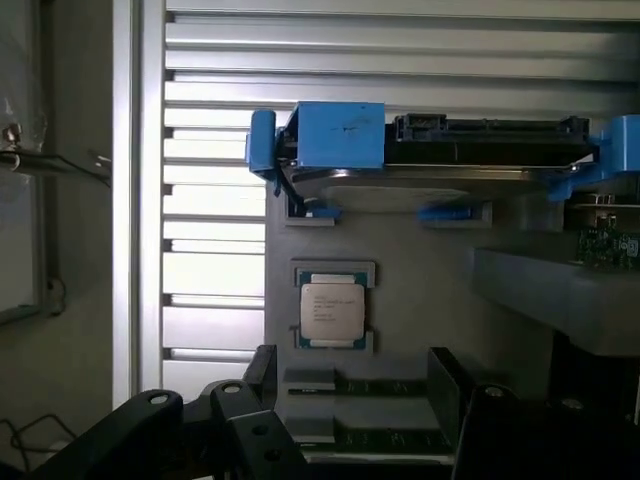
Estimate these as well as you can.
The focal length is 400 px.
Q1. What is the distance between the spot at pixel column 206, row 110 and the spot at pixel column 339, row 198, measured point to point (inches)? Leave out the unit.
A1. 5.6

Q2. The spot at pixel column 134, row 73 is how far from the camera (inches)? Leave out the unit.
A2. 10.9

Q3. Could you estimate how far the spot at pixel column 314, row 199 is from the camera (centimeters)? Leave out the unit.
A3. 19.8

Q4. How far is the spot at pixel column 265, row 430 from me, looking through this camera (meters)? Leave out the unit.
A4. 0.083

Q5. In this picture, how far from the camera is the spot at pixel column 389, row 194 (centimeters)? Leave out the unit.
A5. 17.0

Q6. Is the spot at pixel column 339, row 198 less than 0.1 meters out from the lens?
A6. no

